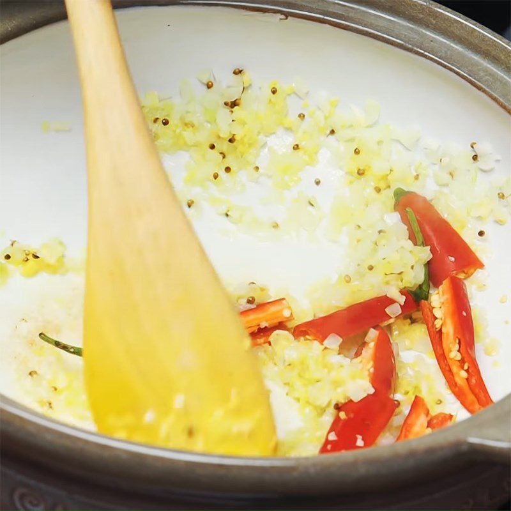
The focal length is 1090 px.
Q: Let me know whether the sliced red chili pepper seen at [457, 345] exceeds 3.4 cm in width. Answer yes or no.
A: No
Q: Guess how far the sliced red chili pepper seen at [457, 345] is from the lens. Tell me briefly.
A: 36.6 cm, roughly.
